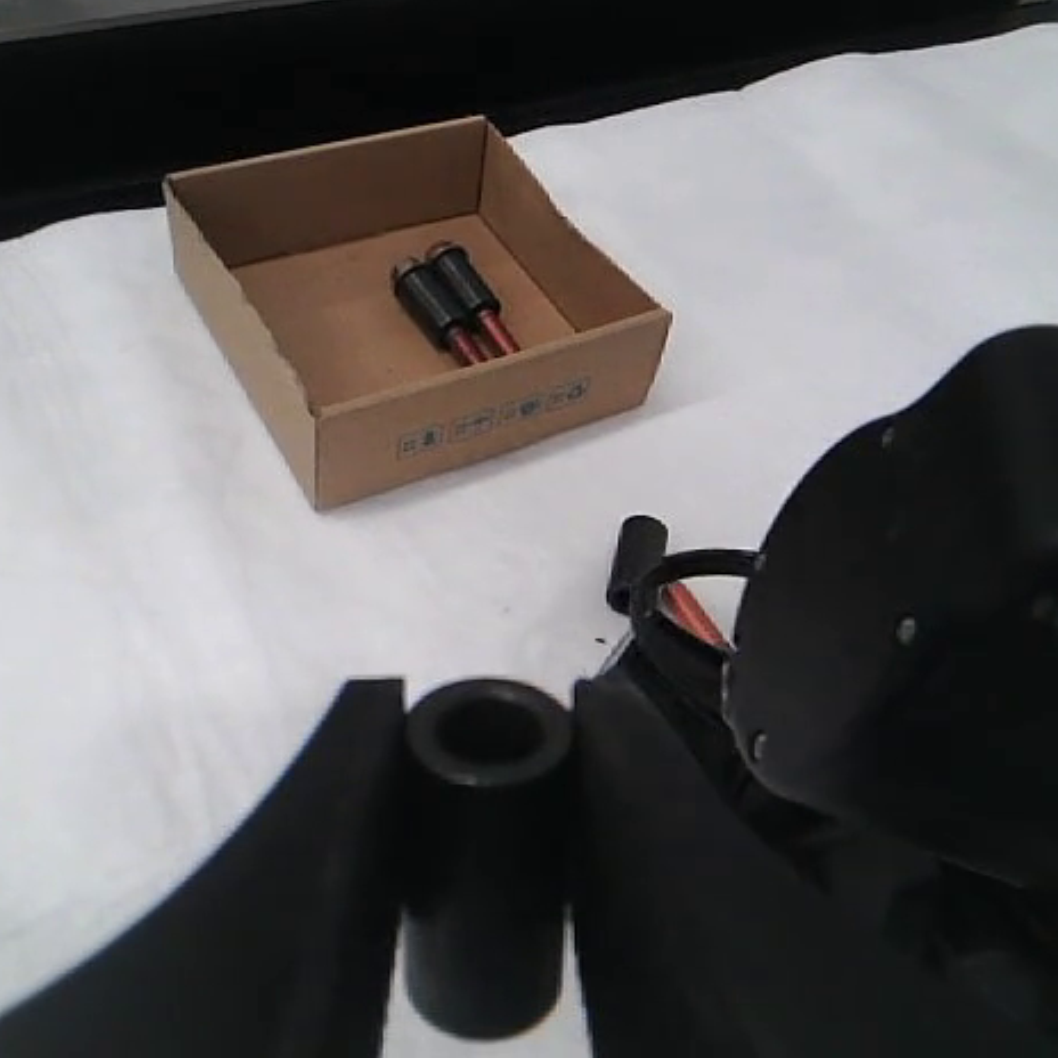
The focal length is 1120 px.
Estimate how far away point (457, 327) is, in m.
0.461
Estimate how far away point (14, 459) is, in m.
0.416
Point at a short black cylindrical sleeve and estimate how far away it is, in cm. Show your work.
Position in the image: (489, 879)
Edges: (407, 859), (566, 861)
Apparent size = sqrt((566 - 407)^2 + (861 - 859)^2) = 159 px
True size: about 1.5 cm
Distance from the camera = focal length * true size / apparent size = 1120 * 1.5 / 159 = 10.6 cm
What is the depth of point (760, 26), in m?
0.681
